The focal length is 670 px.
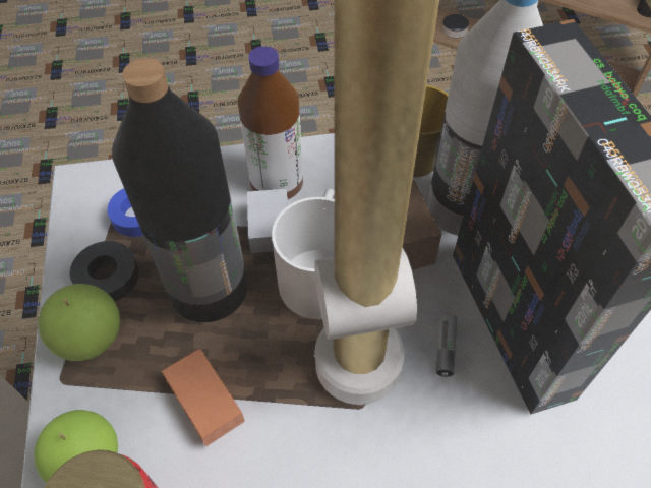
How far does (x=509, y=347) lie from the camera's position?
67.5cm

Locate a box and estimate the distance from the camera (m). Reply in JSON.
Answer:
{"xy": [559, 215], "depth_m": 0.512}

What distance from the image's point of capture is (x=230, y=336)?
71.4cm

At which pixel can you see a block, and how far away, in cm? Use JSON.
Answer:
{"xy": [263, 217], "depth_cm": 76.5}

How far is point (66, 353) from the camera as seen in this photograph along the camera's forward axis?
656 millimetres

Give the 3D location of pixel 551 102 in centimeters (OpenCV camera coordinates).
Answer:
(16.3, -10.2, 48.3)

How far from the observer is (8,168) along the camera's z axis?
6.269 feet

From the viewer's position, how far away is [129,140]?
0.519m

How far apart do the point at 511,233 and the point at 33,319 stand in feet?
4.503

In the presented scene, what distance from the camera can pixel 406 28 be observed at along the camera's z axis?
31.8cm

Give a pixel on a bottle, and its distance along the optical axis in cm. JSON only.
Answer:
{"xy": [271, 125], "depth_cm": 70.9}

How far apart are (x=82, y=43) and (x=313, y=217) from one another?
5.930ft

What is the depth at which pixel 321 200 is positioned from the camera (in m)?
0.693

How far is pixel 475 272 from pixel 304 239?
19.0cm

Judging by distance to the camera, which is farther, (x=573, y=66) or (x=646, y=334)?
(x=646, y=334)

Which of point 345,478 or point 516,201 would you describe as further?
point 345,478

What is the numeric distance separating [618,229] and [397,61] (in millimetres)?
208

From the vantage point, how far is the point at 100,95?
2.075 m

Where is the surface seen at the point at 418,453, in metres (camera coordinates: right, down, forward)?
(0.090, 0.202, 0.645)

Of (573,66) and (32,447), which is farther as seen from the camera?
(32,447)
